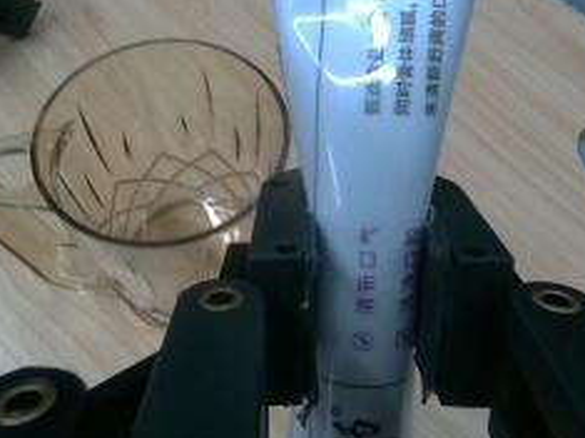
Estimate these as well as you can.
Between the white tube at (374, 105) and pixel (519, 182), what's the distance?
22.9 centimetres

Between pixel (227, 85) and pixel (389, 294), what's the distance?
12.8 centimetres

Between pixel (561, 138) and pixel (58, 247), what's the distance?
26.4 centimetres

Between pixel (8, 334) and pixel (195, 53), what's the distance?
14.5 centimetres

